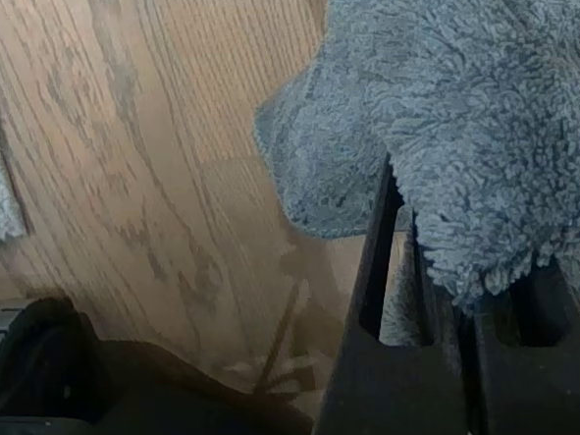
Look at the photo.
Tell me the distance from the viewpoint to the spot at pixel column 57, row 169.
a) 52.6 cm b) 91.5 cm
a
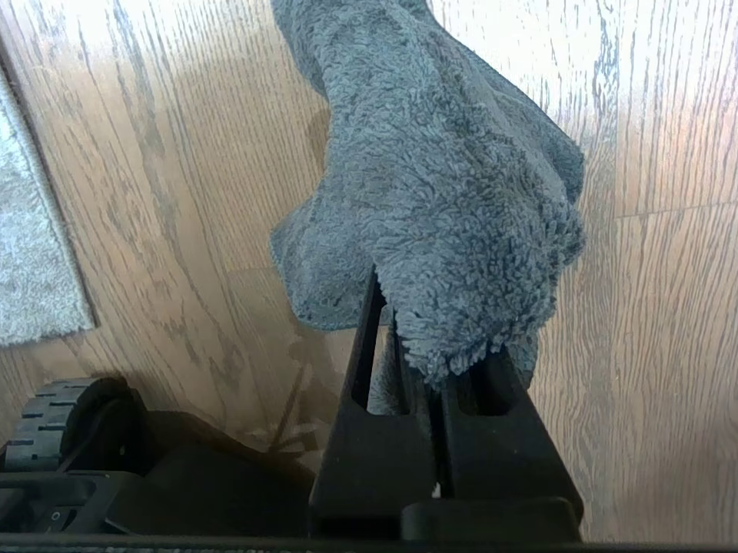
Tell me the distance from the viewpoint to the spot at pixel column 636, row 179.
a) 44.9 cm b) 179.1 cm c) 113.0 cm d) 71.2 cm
a
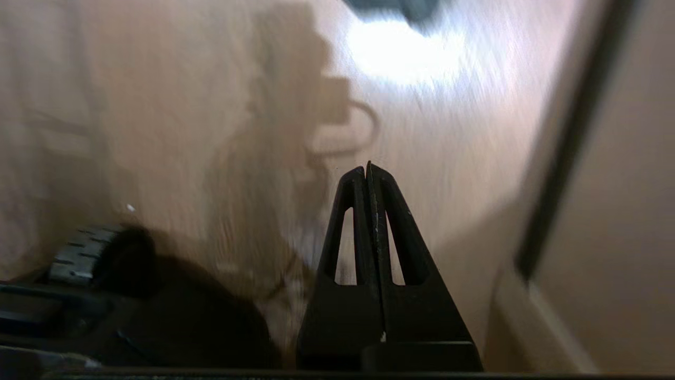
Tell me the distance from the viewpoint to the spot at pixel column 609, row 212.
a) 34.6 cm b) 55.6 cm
a
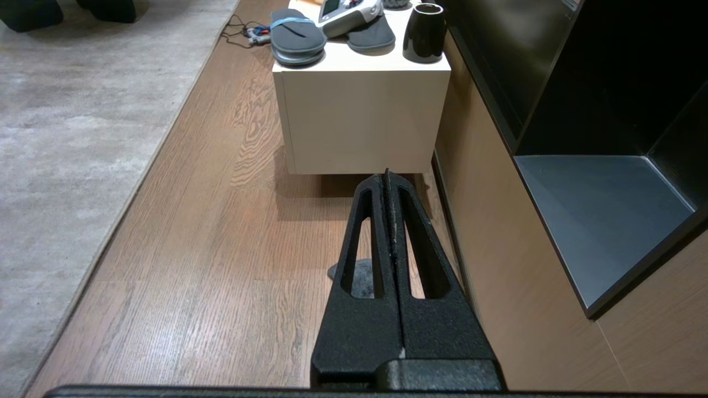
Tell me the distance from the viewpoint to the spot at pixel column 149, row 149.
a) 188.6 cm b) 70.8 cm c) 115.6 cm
c
